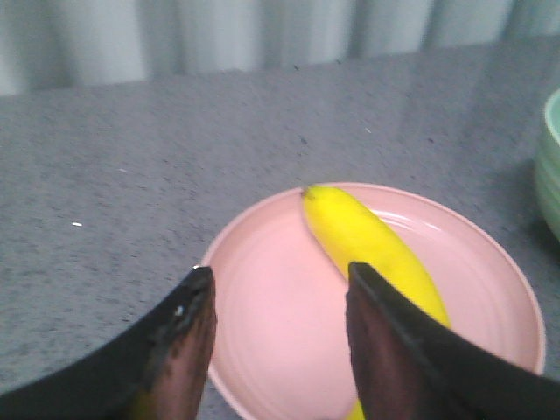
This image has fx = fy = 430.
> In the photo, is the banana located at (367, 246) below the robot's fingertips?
no
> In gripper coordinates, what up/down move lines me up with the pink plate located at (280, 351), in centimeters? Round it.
10 down
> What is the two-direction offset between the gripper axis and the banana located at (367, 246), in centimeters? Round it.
6 right, then 5 down
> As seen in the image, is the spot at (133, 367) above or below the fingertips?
below
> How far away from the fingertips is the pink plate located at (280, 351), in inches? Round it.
6
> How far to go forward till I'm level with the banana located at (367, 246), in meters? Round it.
0.14
